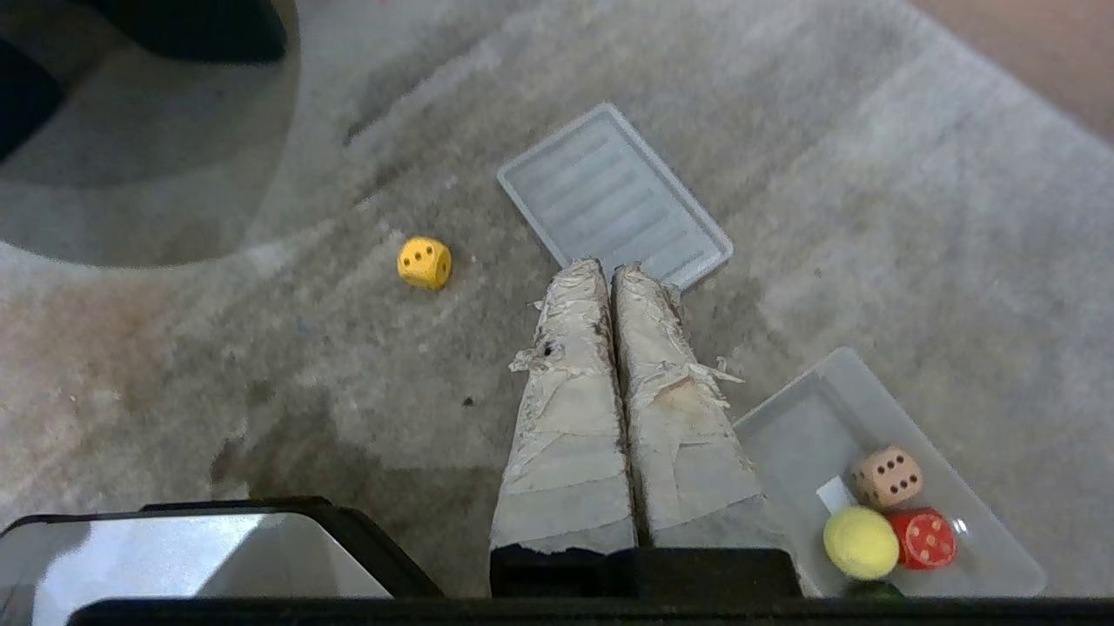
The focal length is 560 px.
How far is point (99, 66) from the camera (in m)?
0.861
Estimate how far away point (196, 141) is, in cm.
80.3
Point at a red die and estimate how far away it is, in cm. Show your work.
Pixel: (924, 538)
Edge pixels: (899, 545), (953, 529)
Size in the image = sqrt((953 - 899)**2 + (545 - 529)**2) = 56 px
Physical size ~ 5.3 cm
Depth = focal length * physical size / size in the image = 560 * 5.3 / 56 = 53.0 cm
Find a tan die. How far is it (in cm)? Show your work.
Pixel: (888, 475)
Edge pixels: (857, 492), (916, 463)
Size in the image = sqrt((916 - 857)**2 + (492 - 463)**2) = 66 px
Physical size ~ 6.2 cm
Depth = focal length * physical size / size in the image = 560 * 6.2 / 66 = 52.6 cm
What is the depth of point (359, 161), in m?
0.764
